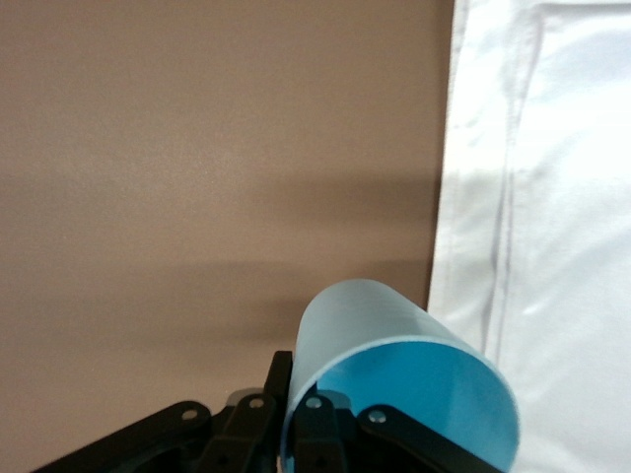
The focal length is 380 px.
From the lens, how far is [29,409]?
260 millimetres

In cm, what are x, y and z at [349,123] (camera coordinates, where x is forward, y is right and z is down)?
(24.1, 1.9, -7.4)

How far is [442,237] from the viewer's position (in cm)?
25.1

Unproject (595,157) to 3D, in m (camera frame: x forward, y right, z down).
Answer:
(0.245, 0.179, -0.054)

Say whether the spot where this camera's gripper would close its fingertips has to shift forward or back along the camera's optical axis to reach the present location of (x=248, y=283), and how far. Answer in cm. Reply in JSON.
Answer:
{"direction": "forward", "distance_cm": 8.9}

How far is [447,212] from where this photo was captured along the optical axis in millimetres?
248

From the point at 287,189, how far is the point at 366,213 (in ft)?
0.175

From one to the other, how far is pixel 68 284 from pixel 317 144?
187mm

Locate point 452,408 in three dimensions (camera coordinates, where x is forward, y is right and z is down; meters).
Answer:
(0.163, 0.057, 0.072)

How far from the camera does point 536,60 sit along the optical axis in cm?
23.3

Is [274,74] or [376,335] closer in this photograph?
[376,335]

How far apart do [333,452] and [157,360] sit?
0.207 metres

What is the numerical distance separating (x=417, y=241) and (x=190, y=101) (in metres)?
0.170

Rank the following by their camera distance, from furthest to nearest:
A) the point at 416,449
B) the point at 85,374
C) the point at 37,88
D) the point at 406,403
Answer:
the point at 85,374
the point at 37,88
the point at 406,403
the point at 416,449

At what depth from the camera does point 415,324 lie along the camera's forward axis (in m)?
0.132

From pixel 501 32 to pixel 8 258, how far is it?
34.2 cm

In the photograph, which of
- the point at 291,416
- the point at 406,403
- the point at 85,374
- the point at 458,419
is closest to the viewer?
the point at 291,416

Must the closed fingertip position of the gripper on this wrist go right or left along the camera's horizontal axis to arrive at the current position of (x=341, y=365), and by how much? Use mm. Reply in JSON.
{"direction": "right", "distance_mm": 23}

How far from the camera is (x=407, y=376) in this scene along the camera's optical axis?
18.8cm

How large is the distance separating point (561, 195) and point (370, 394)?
0.179 metres

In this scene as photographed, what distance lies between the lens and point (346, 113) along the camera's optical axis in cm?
24.0

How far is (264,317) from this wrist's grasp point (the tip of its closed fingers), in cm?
9.7

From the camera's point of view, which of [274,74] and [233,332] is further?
[233,332]

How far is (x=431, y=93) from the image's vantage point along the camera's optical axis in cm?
23.9

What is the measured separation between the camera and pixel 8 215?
0.793 ft

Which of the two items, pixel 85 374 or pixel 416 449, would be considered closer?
pixel 416 449

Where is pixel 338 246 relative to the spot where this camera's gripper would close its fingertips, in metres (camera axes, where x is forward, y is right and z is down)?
(0.087, 0.023, -0.058)
